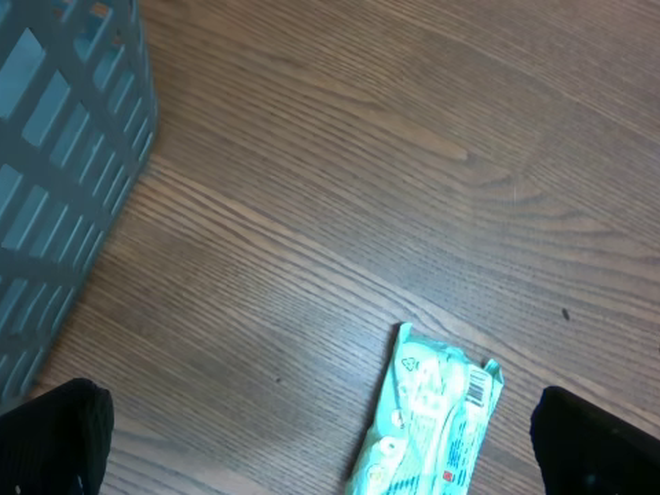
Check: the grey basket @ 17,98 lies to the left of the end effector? Yes.
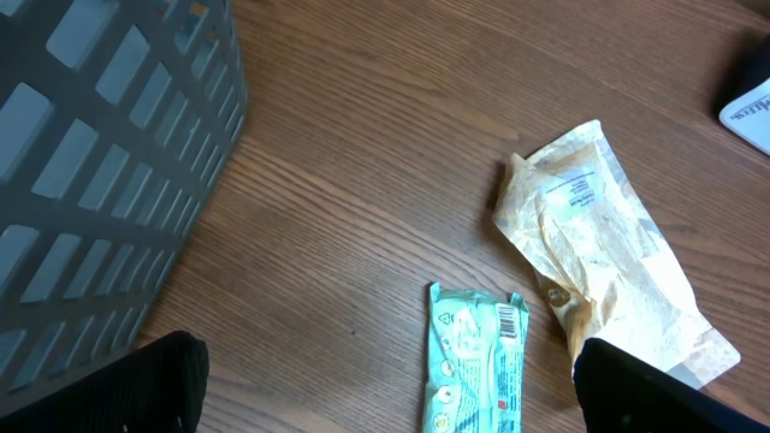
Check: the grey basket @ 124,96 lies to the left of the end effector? Yes.
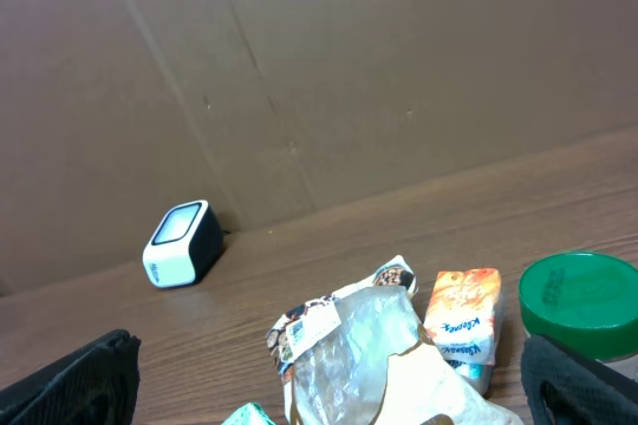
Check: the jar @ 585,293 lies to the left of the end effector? No.
